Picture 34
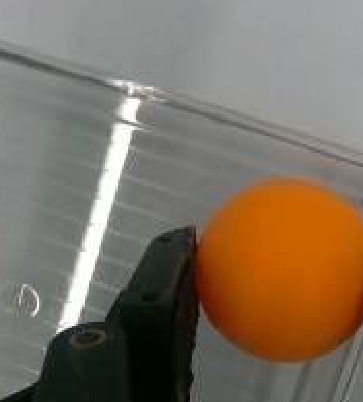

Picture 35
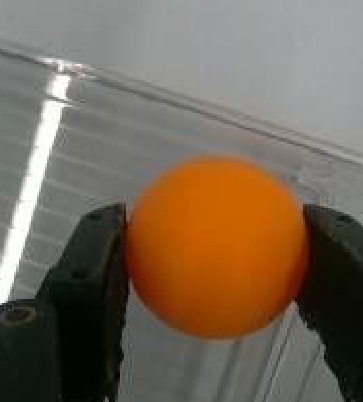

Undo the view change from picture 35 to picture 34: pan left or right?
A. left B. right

B.

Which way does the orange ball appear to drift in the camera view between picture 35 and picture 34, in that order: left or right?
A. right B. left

A.

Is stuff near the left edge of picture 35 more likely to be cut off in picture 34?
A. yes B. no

B.

